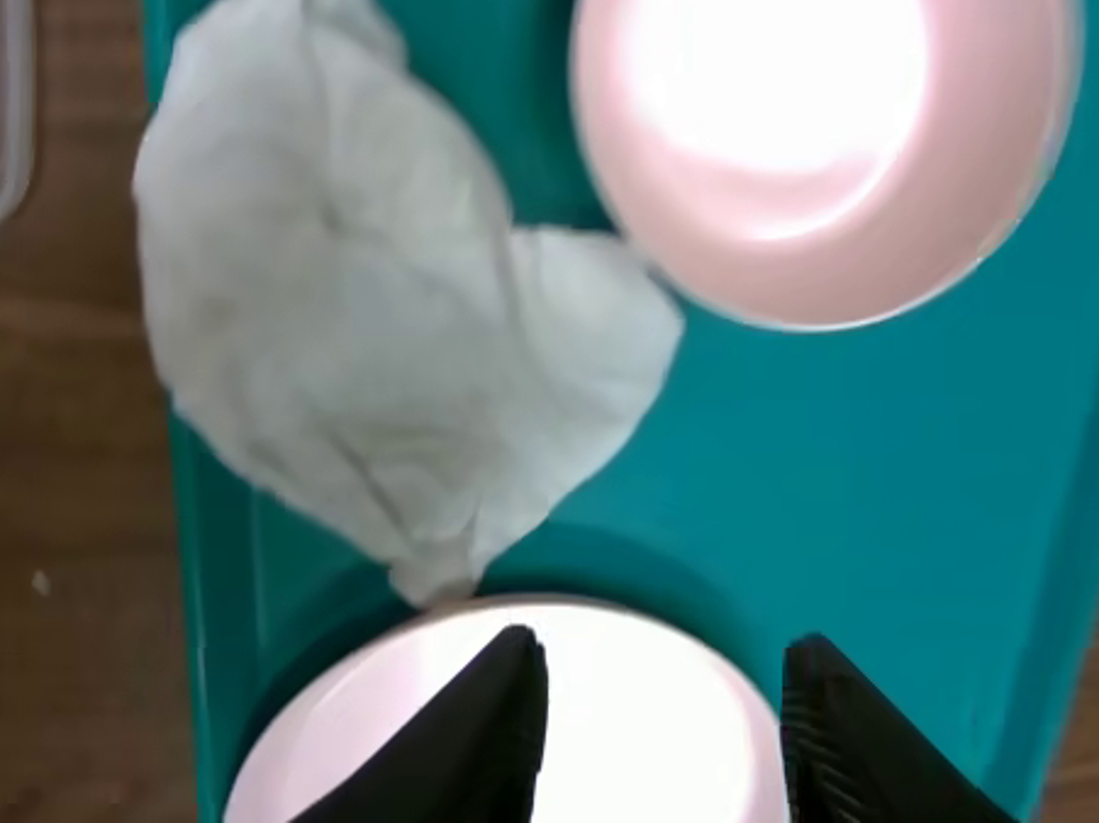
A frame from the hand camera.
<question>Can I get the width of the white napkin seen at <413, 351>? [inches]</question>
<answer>about 5.5 inches</answer>
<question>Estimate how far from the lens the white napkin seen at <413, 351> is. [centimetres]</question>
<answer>about 21.0 centimetres</answer>
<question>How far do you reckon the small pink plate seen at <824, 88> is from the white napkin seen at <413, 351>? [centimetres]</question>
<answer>about 13.3 centimetres</answer>
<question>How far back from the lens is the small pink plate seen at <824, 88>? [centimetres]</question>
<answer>about 21.9 centimetres</answer>
